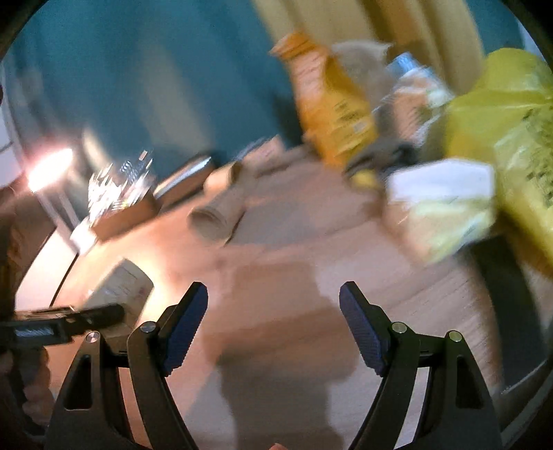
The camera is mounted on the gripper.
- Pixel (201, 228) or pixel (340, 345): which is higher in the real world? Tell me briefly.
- Of pixel (201, 228) and pixel (340, 345), pixel (201, 228) is higher.
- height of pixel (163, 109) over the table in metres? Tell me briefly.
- Pixel (163, 109) is 0.230 metres above the table.
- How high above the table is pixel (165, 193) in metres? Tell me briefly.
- Relative to the table, the height of pixel (165, 193) is 0.045 metres.
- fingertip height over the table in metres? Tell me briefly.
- The fingertips are 0.088 metres off the table.
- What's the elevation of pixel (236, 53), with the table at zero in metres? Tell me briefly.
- Relative to the table, the height of pixel (236, 53) is 0.286 metres.
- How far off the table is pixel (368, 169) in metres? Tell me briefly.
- Measured up from the table, pixel (368, 169) is at 0.032 metres.
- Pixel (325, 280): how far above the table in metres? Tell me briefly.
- Relative to the table, the height of pixel (325, 280) is 0.000 metres.
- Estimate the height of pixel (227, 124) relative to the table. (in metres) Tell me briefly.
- Relative to the table, the height of pixel (227, 124) is 0.114 metres.
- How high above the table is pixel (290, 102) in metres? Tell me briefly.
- Relative to the table, the height of pixel (290, 102) is 0.111 metres.
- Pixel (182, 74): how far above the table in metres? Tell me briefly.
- Relative to the table, the height of pixel (182, 74) is 0.289 metres.
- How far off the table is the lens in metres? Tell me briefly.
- The lens's height over the table is 0.194 metres.
